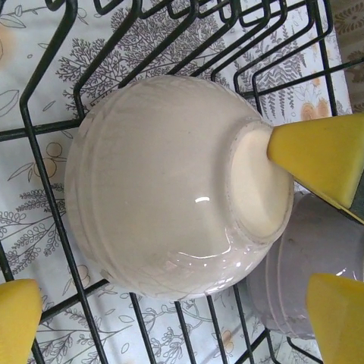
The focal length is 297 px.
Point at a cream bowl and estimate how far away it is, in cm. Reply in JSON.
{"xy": [163, 188], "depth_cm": 10.7}
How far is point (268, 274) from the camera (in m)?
0.211
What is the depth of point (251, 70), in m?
0.273
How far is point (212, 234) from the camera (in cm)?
11.0
